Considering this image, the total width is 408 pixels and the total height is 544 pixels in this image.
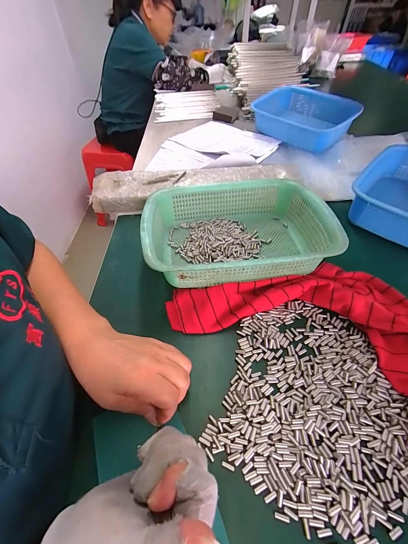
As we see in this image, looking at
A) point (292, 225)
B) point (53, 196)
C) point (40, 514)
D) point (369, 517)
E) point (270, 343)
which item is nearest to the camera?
point (40, 514)

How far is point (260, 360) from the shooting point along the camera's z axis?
0.32m

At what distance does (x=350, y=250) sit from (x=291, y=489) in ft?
1.51

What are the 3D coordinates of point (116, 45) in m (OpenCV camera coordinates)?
(-0.369, -0.957, 1.015)

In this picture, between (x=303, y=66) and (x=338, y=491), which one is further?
(x=303, y=66)

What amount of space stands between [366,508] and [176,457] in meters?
0.20

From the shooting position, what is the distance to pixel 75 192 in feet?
5.01

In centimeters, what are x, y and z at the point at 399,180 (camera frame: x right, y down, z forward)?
(47.2, -22.1, 57.8)

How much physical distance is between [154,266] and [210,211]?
0.729 ft

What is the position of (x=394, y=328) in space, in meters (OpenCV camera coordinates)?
(0.240, 0.071, 0.302)

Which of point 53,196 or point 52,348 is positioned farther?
point 53,196

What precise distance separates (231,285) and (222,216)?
0.19 meters

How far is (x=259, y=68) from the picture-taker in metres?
0.95

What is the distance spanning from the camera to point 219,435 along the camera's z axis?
0.851ft

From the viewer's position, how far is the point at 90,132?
134.2 centimetres

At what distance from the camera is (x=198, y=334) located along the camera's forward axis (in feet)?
1.12

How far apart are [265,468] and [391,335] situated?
224 millimetres

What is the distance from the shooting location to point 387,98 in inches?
42.21

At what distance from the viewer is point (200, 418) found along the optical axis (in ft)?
0.90

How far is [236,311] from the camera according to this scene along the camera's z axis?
34.5cm

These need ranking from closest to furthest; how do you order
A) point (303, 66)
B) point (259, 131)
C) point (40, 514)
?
point (40, 514), point (259, 131), point (303, 66)

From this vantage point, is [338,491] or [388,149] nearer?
[338,491]

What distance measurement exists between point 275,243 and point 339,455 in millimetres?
318
